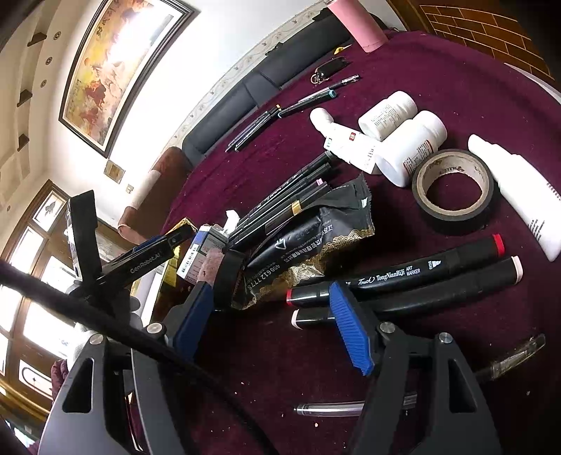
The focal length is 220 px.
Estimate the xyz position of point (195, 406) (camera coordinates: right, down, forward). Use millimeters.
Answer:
(-78, 184, 156)

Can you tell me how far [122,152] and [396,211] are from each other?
2582 millimetres

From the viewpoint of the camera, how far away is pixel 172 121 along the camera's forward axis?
64.68 inches

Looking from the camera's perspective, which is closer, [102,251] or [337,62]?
[337,62]

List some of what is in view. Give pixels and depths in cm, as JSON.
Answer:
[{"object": "red-capped marker", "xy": [403, 275], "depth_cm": 9.5}]

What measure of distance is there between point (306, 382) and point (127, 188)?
2921 millimetres

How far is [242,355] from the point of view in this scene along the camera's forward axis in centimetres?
16.1

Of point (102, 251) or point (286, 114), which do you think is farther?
point (102, 251)

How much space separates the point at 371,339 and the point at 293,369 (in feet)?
0.266

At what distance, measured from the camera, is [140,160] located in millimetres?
1964

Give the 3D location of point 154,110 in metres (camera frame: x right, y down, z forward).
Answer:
(-1.051, -1.087, 1.535)

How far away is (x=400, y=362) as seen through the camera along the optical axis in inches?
2.02

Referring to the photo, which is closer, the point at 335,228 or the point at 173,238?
the point at 335,228

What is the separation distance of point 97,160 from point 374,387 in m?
2.974

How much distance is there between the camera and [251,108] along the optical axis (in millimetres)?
1318

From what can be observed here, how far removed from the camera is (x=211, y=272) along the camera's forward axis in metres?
0.212

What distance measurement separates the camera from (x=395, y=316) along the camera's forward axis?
0.090 metres

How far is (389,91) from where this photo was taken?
0.201m
